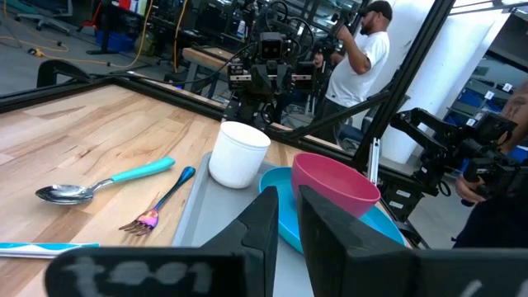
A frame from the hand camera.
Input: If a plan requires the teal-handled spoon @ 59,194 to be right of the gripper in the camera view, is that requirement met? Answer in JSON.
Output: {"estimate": "no"}
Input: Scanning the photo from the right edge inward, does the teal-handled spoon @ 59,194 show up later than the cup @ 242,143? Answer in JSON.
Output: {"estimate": "yes"}
